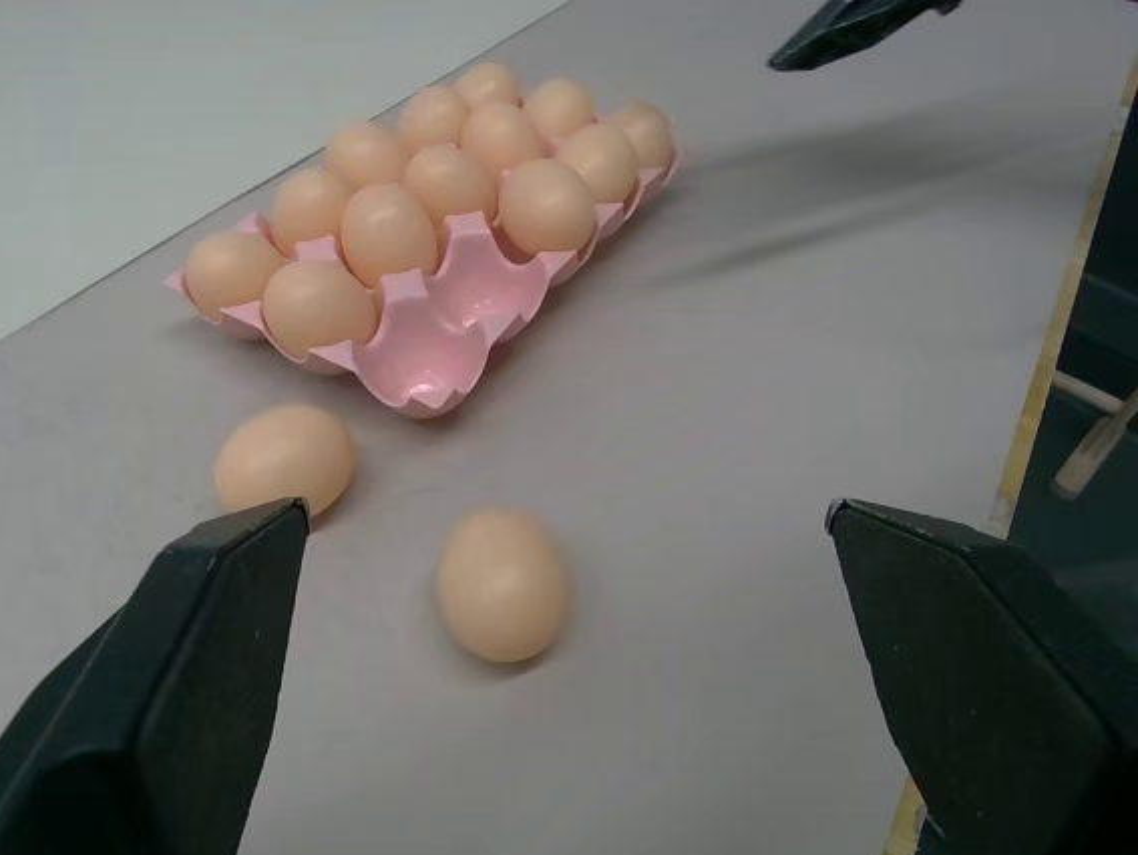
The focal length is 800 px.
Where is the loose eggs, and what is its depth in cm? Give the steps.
Location: (505, 584)
Endpoints: (493, 510), (512, 661)
Size in pixels = sqrt((512 - 493)^2 + (661 - 510)^2) = 152 px
True size: about 4.2 cm
Distance from the camera = focal length * true size / size in pixels = 800 * 4.2 / 152 = 22.1 cm
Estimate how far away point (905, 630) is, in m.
0.088
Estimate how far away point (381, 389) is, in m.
0.282
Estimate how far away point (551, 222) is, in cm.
31.1
